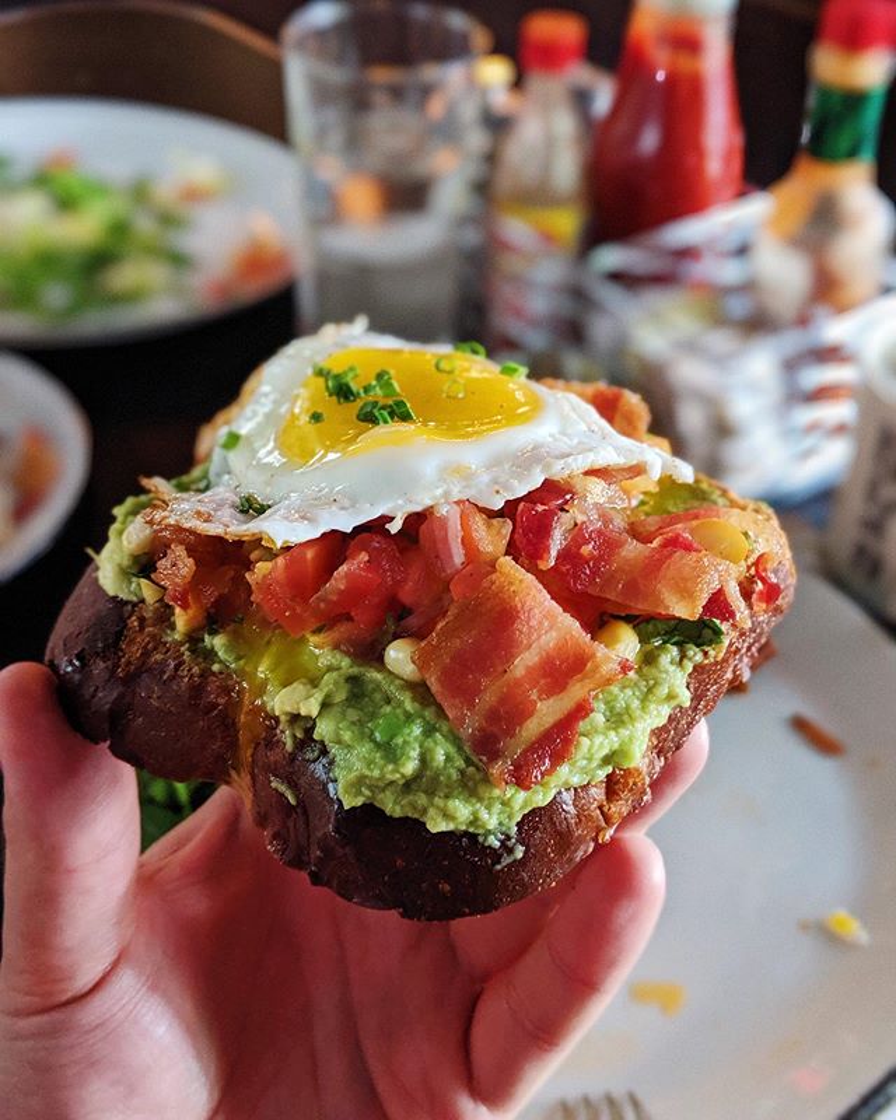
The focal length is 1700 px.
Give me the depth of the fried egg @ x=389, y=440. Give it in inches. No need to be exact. 11 in, roughly.
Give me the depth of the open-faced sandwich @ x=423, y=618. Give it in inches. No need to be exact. 11 in, roughly.
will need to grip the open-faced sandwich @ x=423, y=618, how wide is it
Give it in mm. It measures about 121 mm.
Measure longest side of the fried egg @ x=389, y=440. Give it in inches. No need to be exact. close to 3 in
